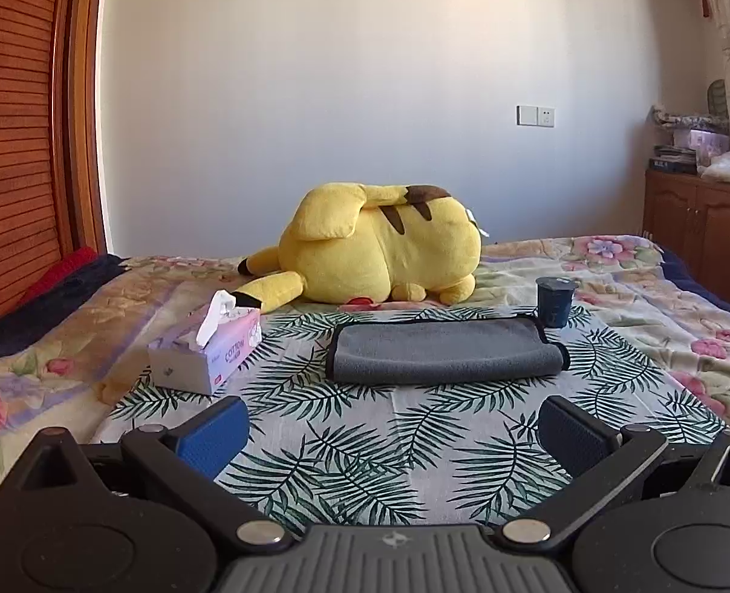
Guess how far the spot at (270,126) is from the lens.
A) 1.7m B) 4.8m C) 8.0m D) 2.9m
A
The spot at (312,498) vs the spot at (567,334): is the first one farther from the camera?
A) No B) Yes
A
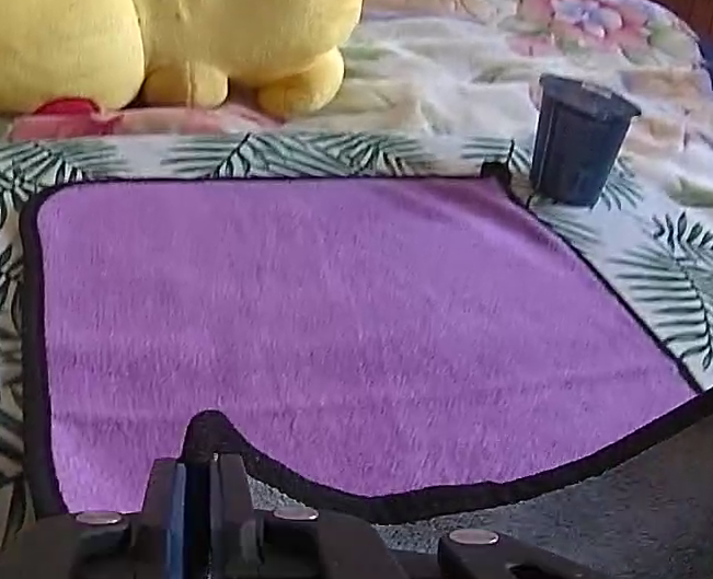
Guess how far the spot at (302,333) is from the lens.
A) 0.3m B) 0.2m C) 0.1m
A
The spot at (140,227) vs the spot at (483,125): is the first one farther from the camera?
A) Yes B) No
B
